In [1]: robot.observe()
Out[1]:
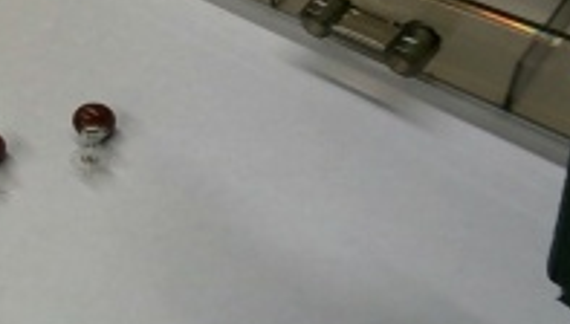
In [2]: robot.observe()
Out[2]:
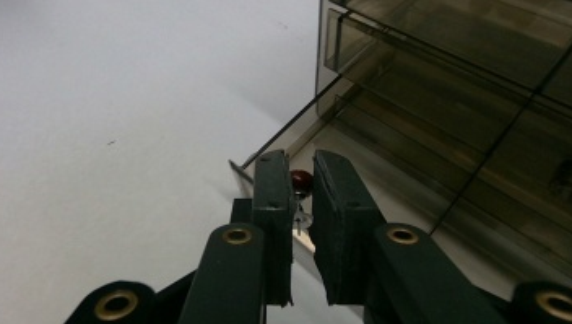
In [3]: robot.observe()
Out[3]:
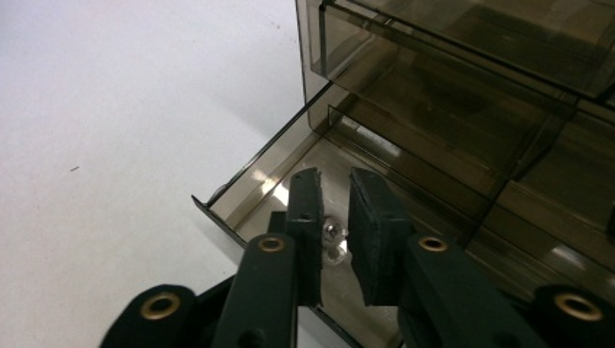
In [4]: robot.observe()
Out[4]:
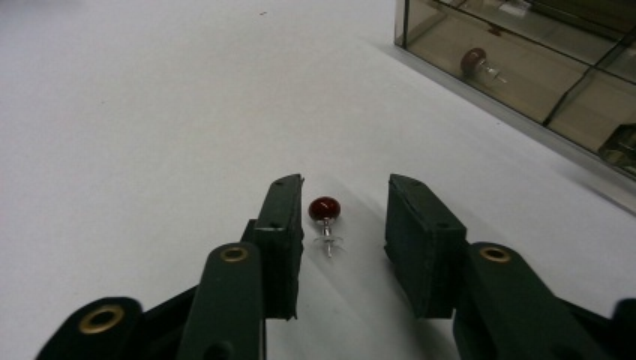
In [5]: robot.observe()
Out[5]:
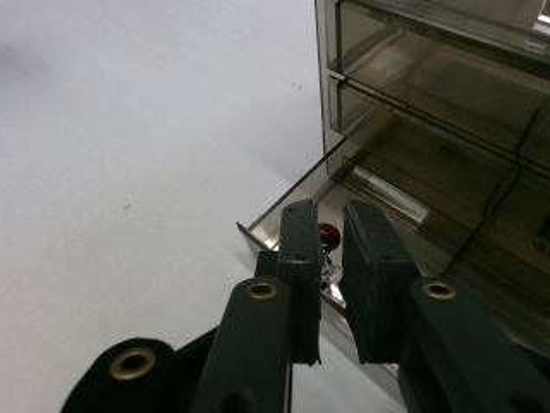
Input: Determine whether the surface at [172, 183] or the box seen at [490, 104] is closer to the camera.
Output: The box seen at [490, 104].
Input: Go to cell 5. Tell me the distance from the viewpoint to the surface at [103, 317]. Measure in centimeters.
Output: Approximately 18.4 cm.
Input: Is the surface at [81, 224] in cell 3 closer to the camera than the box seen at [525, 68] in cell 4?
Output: Nope.
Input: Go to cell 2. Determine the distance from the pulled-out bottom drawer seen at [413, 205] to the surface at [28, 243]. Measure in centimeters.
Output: Approximately 18.5 cm.
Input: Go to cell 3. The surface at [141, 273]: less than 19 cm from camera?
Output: Yep.
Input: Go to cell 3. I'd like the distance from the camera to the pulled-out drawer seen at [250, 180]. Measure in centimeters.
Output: Approximately 11.8 cm.
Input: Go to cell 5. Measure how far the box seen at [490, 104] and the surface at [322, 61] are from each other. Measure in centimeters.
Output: Approximately 6.9 cm.
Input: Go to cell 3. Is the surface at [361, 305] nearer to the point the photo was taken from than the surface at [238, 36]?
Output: Yep.
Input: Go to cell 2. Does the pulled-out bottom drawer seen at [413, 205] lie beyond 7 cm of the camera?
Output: Yep.
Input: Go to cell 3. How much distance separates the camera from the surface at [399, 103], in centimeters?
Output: Approximately 10.2 cm.
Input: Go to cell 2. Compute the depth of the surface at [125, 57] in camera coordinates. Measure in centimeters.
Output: Approximately 23.7 cm.
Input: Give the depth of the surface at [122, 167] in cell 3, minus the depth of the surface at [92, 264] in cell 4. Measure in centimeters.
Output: 3.1 cm.
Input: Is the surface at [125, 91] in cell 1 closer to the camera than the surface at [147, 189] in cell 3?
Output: Nope.
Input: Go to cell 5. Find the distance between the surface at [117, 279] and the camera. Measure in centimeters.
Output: Approximately 19.5 cm.
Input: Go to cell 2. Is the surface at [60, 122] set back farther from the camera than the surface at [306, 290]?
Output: Yep.
